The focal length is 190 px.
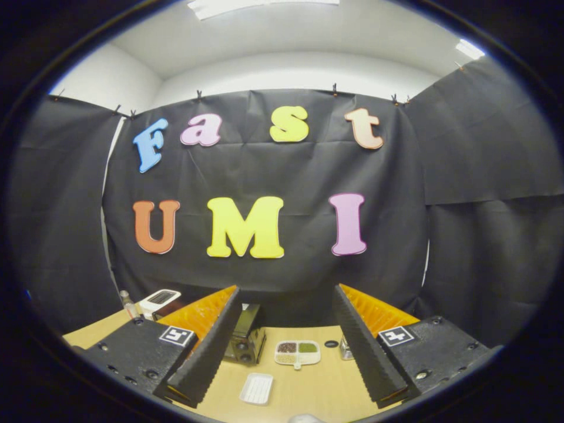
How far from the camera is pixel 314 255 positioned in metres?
0.773

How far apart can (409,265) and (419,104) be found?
102.1cm

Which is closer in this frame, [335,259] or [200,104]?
[335,259]

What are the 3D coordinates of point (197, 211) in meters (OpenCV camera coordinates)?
(-0.405, 0.000, 0.838)

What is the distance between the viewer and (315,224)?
2.614ft

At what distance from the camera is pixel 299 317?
747 millimetres

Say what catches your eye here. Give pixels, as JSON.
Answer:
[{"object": "white ceiling", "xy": [285, 33]}, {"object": "wooden table", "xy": [314, 388]}]

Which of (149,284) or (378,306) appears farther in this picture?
(149,284)

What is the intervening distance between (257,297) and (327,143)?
88.2cm

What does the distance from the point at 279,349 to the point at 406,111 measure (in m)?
1.512

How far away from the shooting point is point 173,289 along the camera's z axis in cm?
77.4

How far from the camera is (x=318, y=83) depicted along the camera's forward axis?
0.851 metres

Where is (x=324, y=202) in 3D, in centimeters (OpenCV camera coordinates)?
(18.4, -4.6, 80.6)

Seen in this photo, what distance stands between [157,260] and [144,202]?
362mm

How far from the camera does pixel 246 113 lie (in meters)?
0.853

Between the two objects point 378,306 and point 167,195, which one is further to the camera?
point 167,195

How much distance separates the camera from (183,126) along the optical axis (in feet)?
2.827

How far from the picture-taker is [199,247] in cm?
81.3
